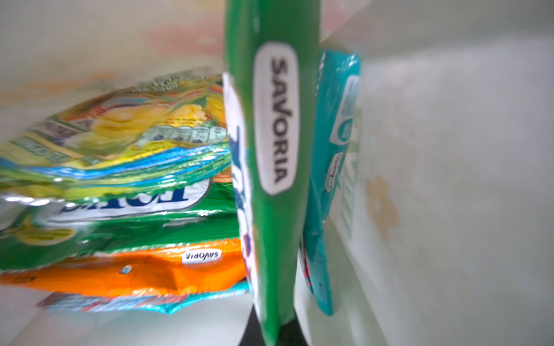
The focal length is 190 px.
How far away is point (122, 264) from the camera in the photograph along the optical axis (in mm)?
113

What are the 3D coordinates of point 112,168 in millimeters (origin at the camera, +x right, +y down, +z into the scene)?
(-84, -2, 102)

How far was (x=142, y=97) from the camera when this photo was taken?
11.8 centimetres

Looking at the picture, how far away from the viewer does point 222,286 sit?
0.114 m

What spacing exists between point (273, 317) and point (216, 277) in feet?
0.201

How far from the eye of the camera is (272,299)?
62mm

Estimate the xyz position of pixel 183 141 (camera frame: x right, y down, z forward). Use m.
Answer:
(-0.049, -0.016, 0.107)

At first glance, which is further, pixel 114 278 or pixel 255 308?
pixel 114 278

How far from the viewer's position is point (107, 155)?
0.338ft

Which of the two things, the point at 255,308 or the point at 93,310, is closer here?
the point at 255,308

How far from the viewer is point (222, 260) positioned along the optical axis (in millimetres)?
118

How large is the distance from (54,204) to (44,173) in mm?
17

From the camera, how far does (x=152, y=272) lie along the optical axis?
115 mm

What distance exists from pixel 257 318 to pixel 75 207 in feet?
0.375

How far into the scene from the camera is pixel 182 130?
10.9cm

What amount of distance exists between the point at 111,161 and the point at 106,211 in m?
0.028

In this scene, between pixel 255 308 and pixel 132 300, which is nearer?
pixel 255 308

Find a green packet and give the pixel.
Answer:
[273, 150]
